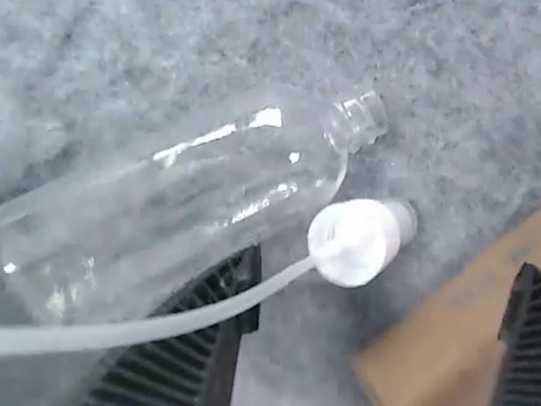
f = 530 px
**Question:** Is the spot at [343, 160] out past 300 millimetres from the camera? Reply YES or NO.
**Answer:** NO

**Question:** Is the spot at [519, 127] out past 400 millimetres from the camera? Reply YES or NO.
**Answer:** NO

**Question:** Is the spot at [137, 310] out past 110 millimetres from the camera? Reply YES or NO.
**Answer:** YES

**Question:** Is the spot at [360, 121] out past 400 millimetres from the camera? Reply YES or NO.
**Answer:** NO

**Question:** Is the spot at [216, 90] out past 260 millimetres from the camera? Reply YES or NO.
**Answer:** NO

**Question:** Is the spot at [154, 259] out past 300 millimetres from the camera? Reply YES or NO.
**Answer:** NO

